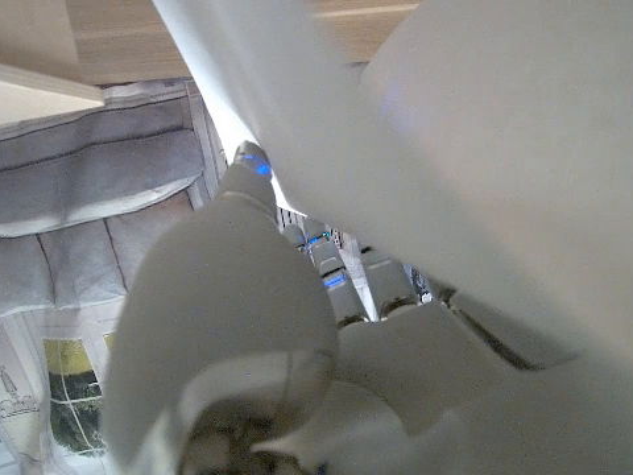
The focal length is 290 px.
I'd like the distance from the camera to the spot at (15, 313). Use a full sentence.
Relative to the camera, the spot at (15, 313) sits at a depth of 62.7 cm.
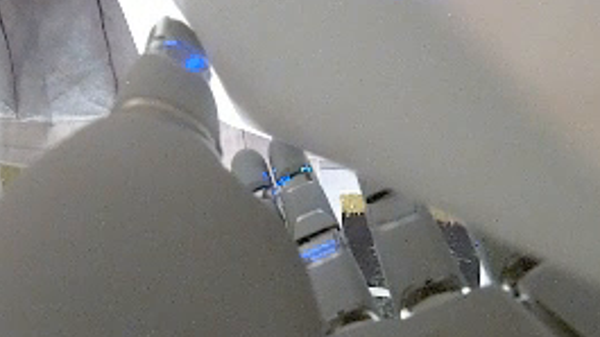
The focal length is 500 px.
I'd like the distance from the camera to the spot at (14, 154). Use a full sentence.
Relative to the camera, the spot at (14, 154) sits at a depth of 71.5 cm.
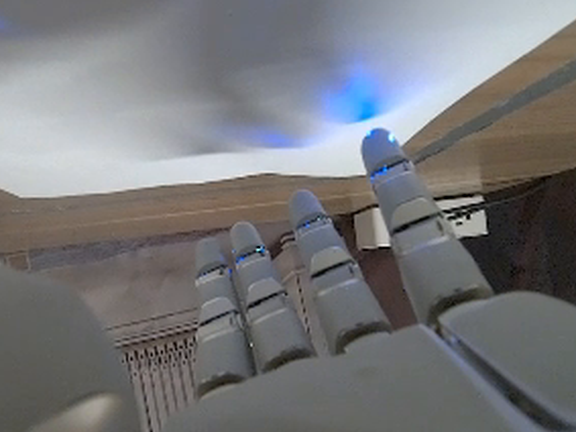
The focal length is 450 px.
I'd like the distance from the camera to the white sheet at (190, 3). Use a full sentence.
Relative to the camera, the white sheet at (190, 3) sits at a depth of 10.2 cm.
